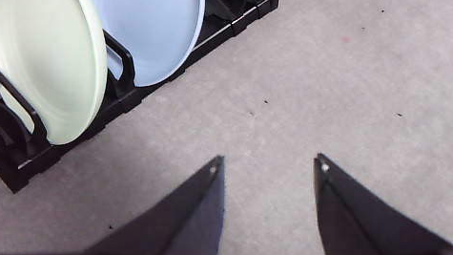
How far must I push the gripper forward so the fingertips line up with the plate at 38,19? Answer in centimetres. 32.1
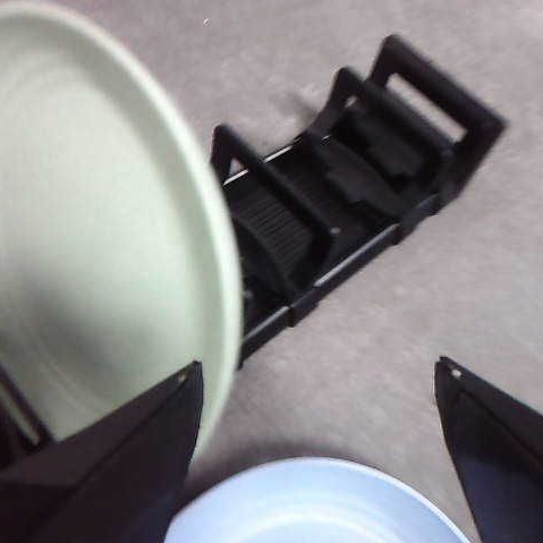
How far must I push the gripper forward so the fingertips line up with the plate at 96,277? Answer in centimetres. 10.6
